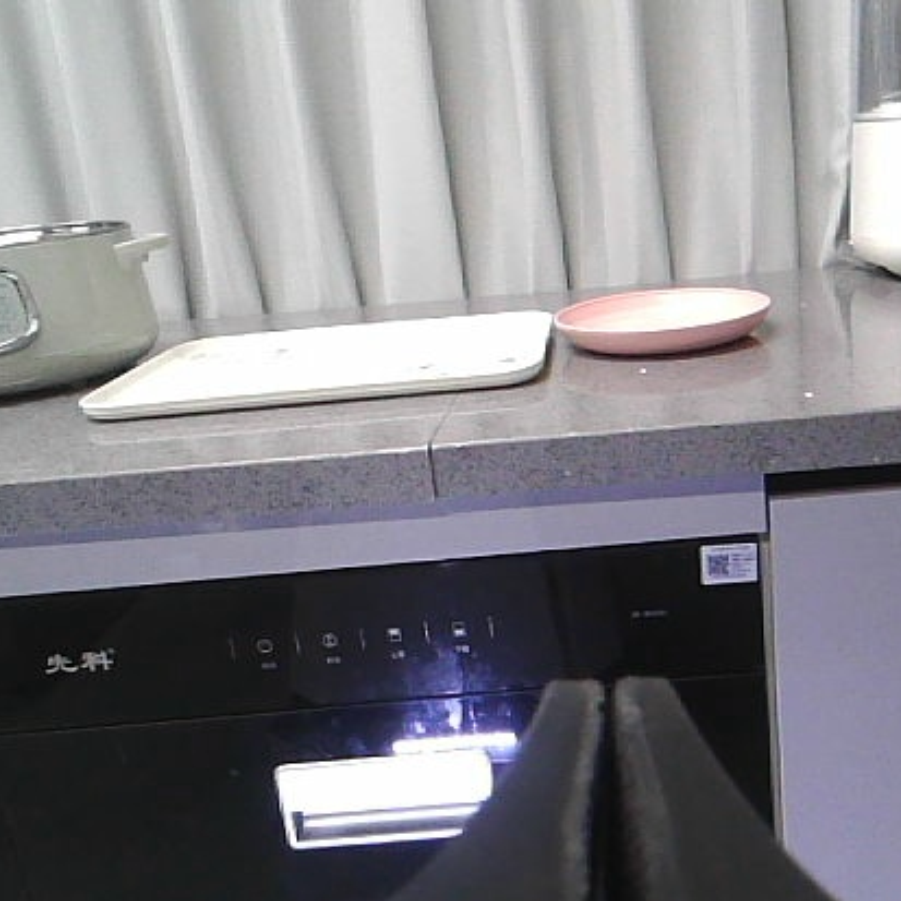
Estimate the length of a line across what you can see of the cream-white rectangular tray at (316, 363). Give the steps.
Actual span ~ 38.5 cm
Edges: (108, 382), (547, 344)
Span in pixels = sqrt((547 - 108)**2 + (382 - 344)**2) = 441 px
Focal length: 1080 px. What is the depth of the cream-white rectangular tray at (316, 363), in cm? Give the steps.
Depth = focal length * actual span / span in pixels = 1080 * 38.5 / 441 = 94.3 cm
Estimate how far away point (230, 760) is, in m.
0.833
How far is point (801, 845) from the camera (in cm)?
85.7
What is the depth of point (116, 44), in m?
1.265
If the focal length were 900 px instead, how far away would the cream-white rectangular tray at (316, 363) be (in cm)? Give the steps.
Depth = focal length * actual span / span in pixels = 900 * 38.5 / 441 = 78.6 cm
